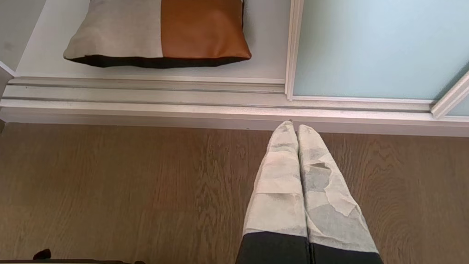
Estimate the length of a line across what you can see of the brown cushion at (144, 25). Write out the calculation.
Actual size ≈ 36.4 cm
Edge pixels: (81, 25), (241, 25)
Size in the image = 241 - 81 = 160 px
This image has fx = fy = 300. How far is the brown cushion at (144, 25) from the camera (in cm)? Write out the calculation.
Depth = focal length · actual size / size in the image = 300 · 36.4 / 160 = 68.2 cm
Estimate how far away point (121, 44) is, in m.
0.673
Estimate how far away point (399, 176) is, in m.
0.758
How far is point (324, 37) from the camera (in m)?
0.550
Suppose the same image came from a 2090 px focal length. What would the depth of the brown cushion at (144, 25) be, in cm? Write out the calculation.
Depth = focal length · actual size / size in the image = 2090 · 36.4 / 160 = 475.5 cm
